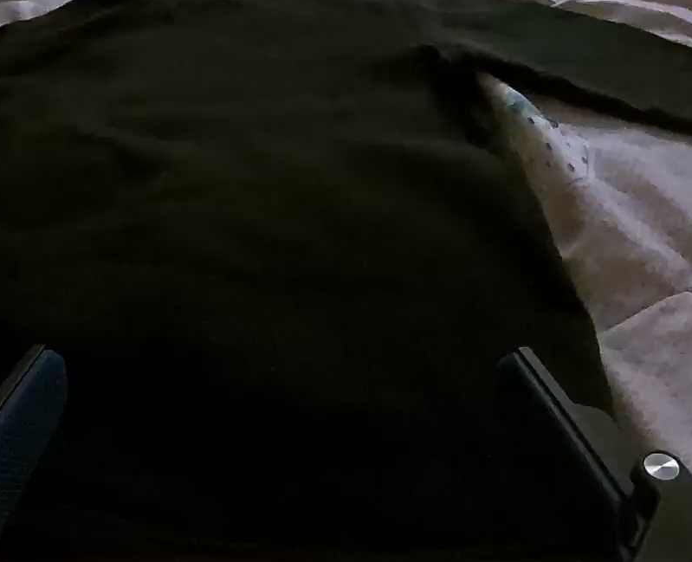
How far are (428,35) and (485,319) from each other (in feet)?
0.734

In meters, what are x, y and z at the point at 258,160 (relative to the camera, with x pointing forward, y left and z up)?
(0.259, 0.044, 0.060)

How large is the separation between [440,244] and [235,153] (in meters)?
0.118

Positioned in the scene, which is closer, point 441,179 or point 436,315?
point 436,315

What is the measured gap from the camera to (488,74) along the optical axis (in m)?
0.288

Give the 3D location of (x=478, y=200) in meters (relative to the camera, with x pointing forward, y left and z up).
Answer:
(0.230, -0.059, 0.034)

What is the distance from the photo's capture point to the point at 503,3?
1.212 ft

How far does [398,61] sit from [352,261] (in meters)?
0.166

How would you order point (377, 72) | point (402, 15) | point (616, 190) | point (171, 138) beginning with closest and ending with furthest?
point (616, 190)
point (171, 138)
point (377, 72)
point (402, 15)

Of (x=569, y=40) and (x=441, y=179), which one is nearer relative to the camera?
(x=441, y=179)

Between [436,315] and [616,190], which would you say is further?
[616,190]

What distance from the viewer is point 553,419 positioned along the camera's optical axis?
9.2 centimetres

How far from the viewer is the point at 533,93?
290 mm

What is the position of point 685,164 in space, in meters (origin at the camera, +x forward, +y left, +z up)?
(0.251, -0.194, 0.057)

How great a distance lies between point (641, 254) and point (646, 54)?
20.7 centimetres

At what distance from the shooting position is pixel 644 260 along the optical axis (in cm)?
21.0

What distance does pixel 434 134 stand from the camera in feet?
0.888

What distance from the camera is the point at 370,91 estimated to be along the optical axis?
299 millimetres

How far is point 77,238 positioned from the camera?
0.223m

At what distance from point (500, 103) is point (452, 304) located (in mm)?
135

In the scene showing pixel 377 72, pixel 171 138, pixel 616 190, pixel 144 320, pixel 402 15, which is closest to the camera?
pixel 144 320

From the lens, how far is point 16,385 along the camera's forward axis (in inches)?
3.58

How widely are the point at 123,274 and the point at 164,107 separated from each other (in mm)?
135
